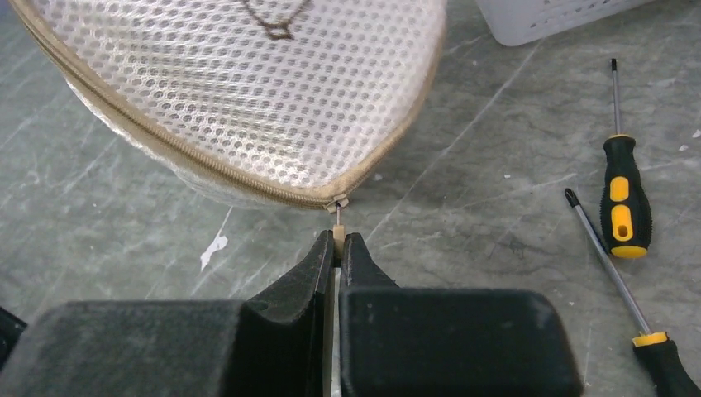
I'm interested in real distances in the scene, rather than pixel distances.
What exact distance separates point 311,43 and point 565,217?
20.7cm

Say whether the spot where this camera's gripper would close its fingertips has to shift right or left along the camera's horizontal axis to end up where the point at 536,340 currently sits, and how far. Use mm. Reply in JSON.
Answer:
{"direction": "right", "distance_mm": 21}

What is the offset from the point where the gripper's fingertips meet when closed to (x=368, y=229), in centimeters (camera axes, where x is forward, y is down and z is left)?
(12.9, 0.7, -1.4)

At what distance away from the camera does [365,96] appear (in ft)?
0.510

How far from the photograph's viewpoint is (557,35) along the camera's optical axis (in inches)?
11.76

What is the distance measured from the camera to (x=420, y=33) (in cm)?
16.5

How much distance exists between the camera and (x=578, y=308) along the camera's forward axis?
0.747 ft

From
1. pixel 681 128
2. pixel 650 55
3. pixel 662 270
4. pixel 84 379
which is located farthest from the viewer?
pixel 650 55

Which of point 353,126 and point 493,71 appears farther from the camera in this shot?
point 493,71

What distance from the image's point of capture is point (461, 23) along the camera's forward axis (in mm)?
326

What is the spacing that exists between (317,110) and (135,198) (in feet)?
0.917

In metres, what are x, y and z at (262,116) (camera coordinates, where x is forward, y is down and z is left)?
(0.144, -0.032, 0.038)

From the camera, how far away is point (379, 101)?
15.7 cm

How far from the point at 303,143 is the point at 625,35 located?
0.295 m

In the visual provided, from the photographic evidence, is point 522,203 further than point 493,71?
No

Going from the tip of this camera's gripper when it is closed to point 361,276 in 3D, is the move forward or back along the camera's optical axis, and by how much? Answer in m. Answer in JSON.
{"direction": "back", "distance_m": 0.055}

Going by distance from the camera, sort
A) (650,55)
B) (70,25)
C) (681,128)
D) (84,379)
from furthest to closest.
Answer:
(650,55)
(681,128)
(70,25)
(84,379)

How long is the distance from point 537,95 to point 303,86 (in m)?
0.218

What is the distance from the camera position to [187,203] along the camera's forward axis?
12.88 inches

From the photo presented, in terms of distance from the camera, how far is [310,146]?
147 mm

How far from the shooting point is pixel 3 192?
38.9cm

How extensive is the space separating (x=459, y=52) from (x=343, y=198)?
0.234 metres

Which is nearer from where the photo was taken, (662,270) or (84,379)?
(84,379)

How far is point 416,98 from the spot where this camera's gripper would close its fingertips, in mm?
72

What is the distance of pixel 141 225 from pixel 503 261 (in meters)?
0.313

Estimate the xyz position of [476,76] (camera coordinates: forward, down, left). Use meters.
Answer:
(0.303, -0.102, -0.101)

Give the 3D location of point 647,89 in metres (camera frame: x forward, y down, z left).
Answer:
(0.266, -0.080, -0.218)
